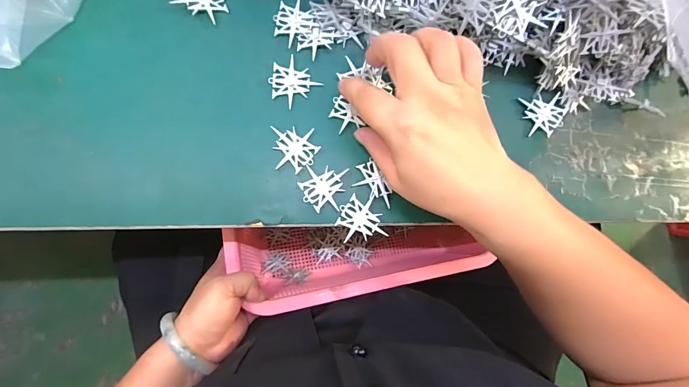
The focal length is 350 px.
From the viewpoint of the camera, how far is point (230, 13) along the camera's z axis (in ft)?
0.901

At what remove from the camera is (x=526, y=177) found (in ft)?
0.741

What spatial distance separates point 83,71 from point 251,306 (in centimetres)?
23.3

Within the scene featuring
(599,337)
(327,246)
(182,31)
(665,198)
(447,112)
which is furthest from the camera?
(327,246)

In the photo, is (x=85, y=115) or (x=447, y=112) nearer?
(x=447, y=112)

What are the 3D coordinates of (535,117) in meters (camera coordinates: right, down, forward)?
(0.162, -0.065, 0.293)

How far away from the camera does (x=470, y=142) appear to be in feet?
0.696

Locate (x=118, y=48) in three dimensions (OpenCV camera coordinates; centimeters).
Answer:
(-17.2, -11.1, 26.5)

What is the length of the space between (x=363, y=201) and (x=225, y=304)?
148mm

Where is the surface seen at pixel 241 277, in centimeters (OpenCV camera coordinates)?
(-9.2, 7.6, 31.2)

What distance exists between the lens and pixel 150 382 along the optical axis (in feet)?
0.898

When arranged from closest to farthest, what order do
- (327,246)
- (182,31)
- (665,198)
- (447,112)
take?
(447,112)
(182,31)
(665,198)
(327,246)

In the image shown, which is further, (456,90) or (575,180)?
(575,180)

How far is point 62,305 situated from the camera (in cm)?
87.9

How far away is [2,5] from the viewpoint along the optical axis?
0.236 metres

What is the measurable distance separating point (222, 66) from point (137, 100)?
6.9cm

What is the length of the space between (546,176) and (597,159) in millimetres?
50

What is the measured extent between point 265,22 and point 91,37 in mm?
130

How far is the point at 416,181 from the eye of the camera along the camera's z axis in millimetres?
220

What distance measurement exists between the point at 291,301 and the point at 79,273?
852 mm

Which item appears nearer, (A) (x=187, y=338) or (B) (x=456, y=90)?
(B) (x=456, y=90)

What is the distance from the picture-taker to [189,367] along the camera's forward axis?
287 mm

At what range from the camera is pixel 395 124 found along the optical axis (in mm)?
210
